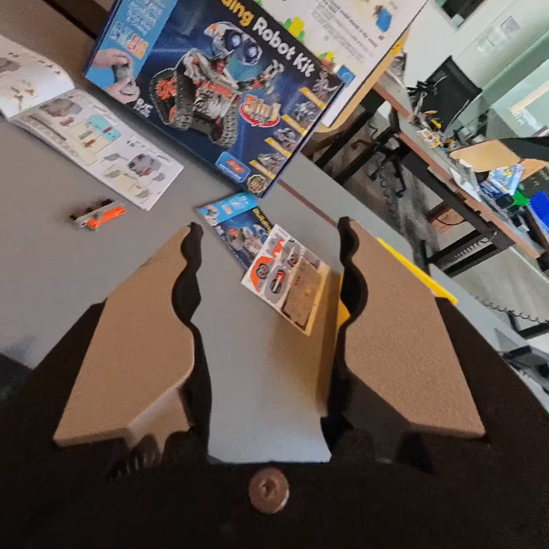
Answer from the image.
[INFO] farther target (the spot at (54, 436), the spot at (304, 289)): The spot at (304, 289)
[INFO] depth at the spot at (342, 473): 0.054 meters
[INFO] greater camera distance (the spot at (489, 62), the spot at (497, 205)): The spot at (489, 62)
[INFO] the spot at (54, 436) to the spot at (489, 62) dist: 5.251 meters
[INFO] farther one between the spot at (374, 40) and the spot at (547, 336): The spot at (547, 336)
